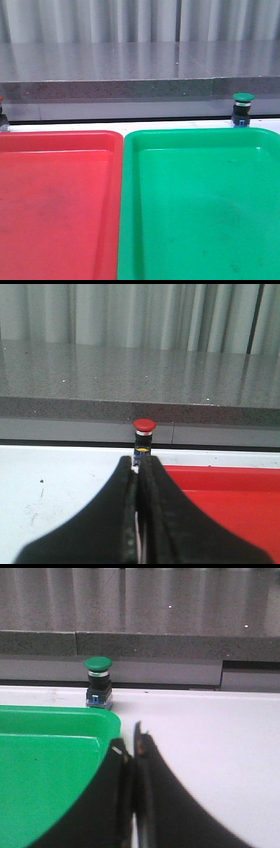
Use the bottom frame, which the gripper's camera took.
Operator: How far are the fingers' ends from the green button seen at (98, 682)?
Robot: 363 mm
